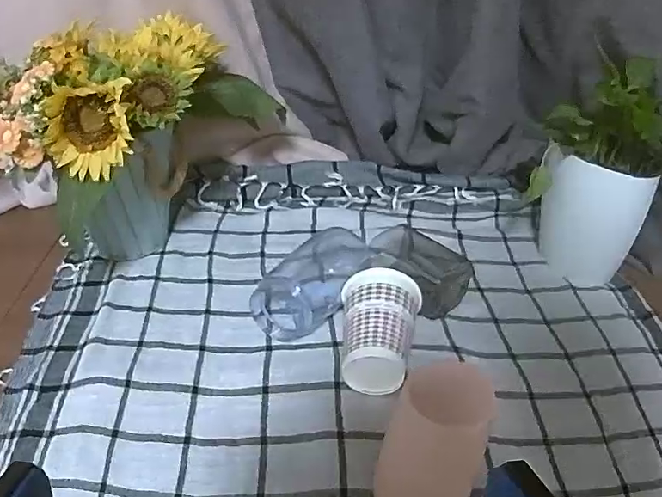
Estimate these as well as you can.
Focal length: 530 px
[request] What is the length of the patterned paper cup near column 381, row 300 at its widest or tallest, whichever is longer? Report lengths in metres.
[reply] 0.109 meters
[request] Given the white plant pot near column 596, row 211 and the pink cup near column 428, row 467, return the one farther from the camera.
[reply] the white plant pot
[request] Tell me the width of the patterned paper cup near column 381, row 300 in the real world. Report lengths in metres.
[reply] 0.056 meters
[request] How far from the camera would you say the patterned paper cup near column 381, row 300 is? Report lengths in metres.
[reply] 0.432 meters
